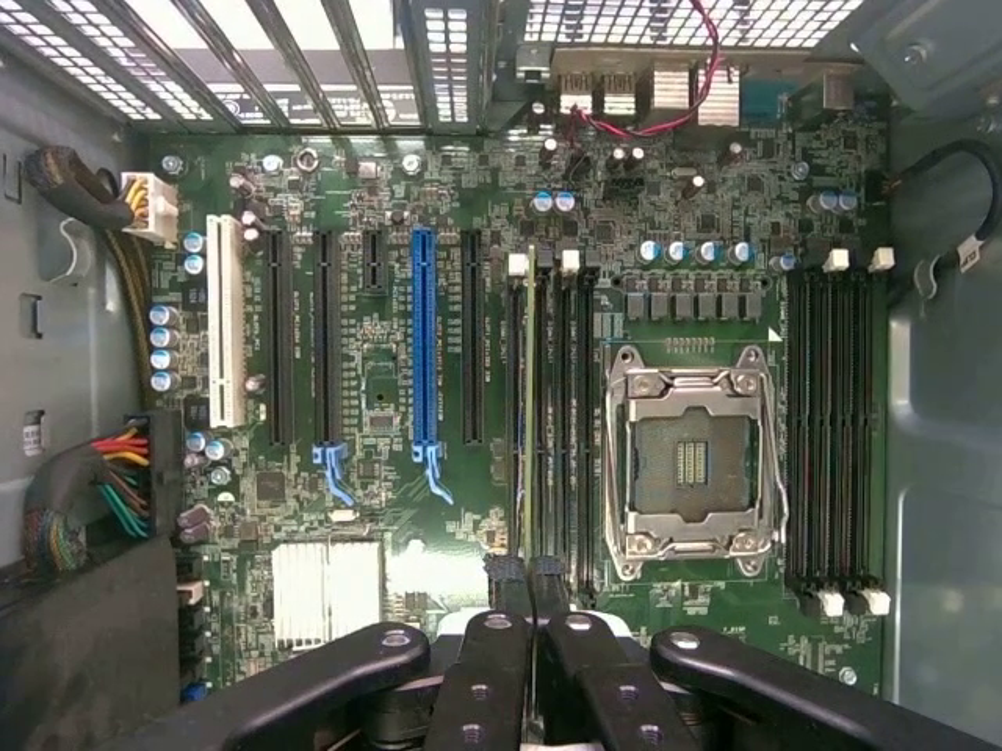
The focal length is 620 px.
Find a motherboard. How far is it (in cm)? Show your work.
Position in the image: (592, 352)
Endpoints: (180, 409), (881, 398)
Apparent size = sqrt((881 - 180)**2 + (409 - 398)**2) = 701 px
Real size ~ 30.6 cm
Depth = focal length * real size / apparent size = 620 * 30.6 / 701 = 27.1 cm
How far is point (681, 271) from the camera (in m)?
0.269
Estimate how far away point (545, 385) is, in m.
0.267
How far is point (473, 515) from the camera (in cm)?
26.9
